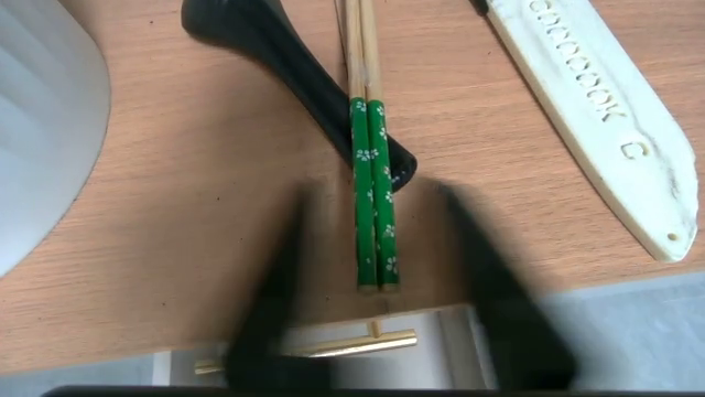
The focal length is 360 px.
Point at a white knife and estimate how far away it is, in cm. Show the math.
Pixel: (595, 99)
Endpoints: (565, 143), (648, 84)
Apparent size = sqrt((648 - 565)**2 + (143 - 84)**2) = 102 px
Real size ~ 4.4 cm
Distance from the camera = focal length * real size / apparent size = 360 * 4.4 / 102 = 15.5 cm
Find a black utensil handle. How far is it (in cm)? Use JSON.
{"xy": [297, 77], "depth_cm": 16.0}
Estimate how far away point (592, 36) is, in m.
0.168
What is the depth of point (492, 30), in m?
0.188
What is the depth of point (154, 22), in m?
0.195
